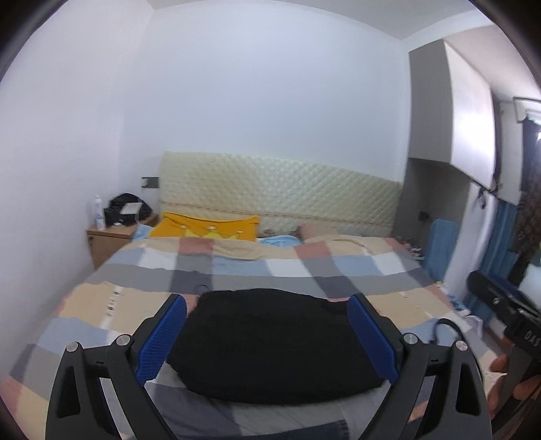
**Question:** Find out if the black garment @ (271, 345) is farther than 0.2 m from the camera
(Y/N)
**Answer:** Y

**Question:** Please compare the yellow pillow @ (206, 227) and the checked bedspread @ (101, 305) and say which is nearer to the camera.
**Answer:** the checked bedspread

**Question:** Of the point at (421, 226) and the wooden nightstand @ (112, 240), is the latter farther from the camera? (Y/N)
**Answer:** N

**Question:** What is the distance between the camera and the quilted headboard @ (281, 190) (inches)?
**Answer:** about 52.3 in

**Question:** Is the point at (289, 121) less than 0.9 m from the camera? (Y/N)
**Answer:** N

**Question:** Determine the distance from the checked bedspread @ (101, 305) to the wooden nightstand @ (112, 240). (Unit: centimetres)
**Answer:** about 67.2 cm

